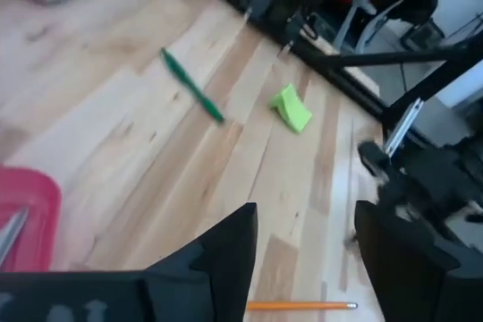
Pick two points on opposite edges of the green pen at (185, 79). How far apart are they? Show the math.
Real span ~ 14.4 cm
Edges: (161, 50), (222, 123)
Span in pixels = sqrt((222 - 161)**2 + (123 - 50)**2) = 95 px
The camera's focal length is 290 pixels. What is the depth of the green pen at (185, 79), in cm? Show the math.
Depth = focal length * real span / span in pixels = 290 * 14.4 / 95 = 44.0 cm
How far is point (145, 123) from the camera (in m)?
0.348
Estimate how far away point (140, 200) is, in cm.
29.9
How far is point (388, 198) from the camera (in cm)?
30.0
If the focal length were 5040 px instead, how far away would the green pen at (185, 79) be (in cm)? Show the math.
Depth = focal length * real span / span in pixels = 5040 * 14.4 / 95 = 764.0 cm
